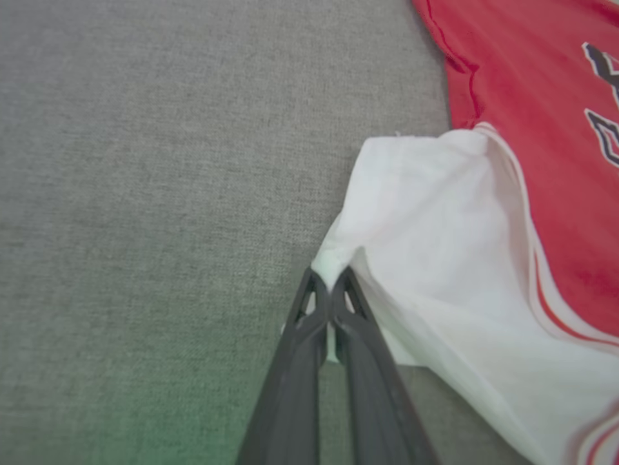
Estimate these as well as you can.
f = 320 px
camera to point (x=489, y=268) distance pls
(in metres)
Approximately 0.121 metres

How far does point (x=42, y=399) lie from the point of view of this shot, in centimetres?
Approximately 9.5 centimetres

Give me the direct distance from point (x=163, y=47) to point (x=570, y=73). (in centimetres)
Approximately 23.1 centimetres

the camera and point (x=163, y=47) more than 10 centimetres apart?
Yes

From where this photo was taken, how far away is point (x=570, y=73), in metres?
Approximately 0.175 metres

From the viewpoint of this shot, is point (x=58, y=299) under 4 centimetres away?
No

